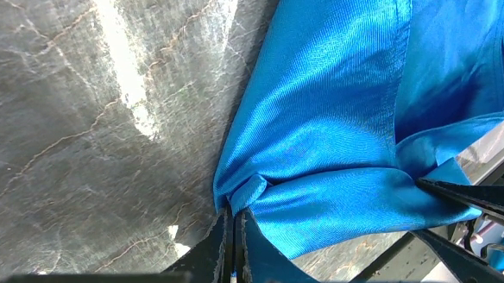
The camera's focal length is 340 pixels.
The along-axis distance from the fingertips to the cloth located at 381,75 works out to 62 mm.
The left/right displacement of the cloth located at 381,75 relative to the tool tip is 72 mm to the right.
